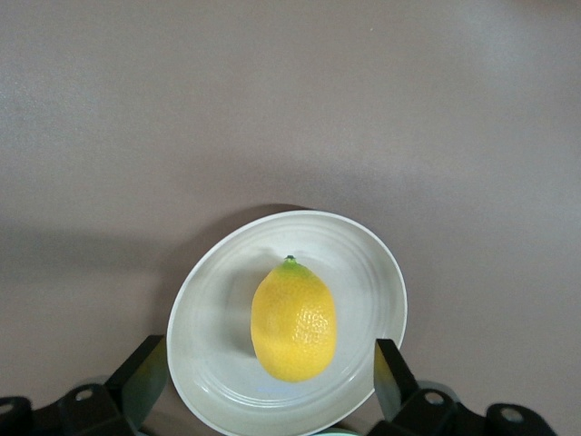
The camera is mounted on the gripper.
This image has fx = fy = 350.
**Question:** What depth would a depth sensor at the camera report for pixel (417, 161)?
**Answer:** ~30.7 cm

**Question:** What's the as-the-crow-flies distance from pixel (415, 214) to pixel (417, 161)?
**Answer:** ~4.8 cm

**Question:** How far is pixel (5, 167) from where the picture was taken?
**Answer:** ~22.0 cm

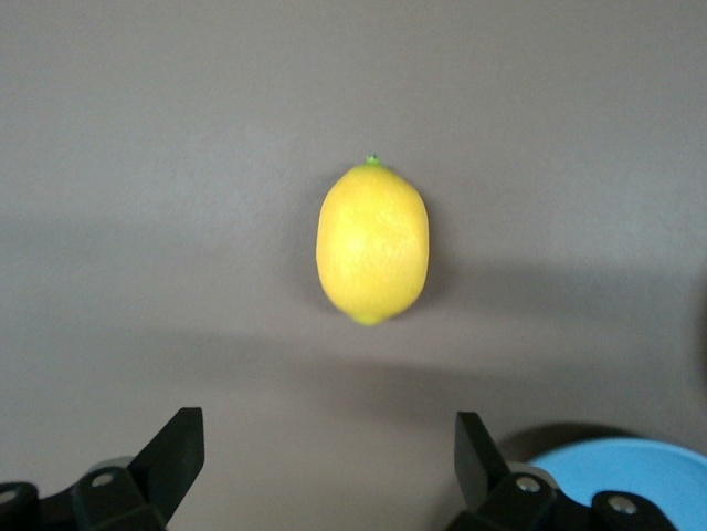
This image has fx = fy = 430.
**Question:** What depth would a depth sensor at the camera report for pixel (483, 202)?
**Answer:** ~26.7 cm

**Question:** What's the as-the-crow-flies distance from pixel (305, 151) to pixel (483, 202)?
**Answer:** ~11.6 cm

**Question:** How far is pixel (636, 460) from where the picture was taken?
**Answer:** ~26.1 cm

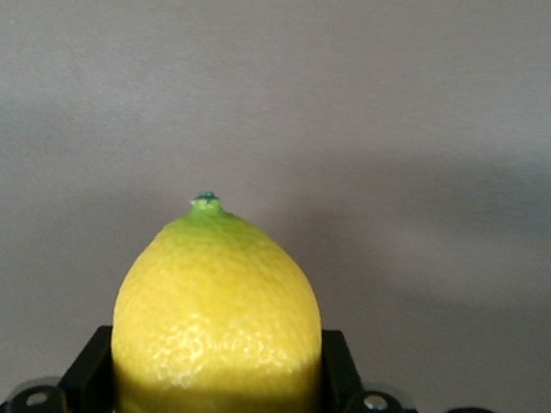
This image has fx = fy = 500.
**Question:** What depth would a depth sensor at the camera report for pixel (103, 362)?
**Answer:** ~13.9 cm

**Question:** What's the as-the-crow-flies distance from pixel (447, 55) to pixel (76, 124)?
**Answer:** ~16.6 cm

**Question:** How far is pixel (399, 48) from where the picture was taken?
**Answer:** ~21.2 cm

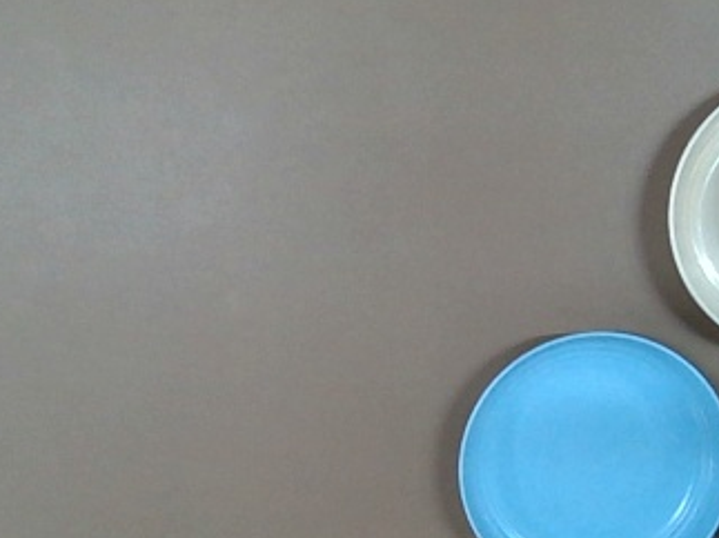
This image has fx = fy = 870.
**Question:** What depth would a depth sensor at the camera report for pixel (183, 36)?
**Answer:** ~62.2 cm

**Question:** What's the as-the-crow-flies distance from pixel (466, 138) to pixel (557, 92)?
**Answer:** ~7.2 cm

**Question:** How far is pixel (50, 436) from where the picture was taken?
**Answer:** ~64.0 cm

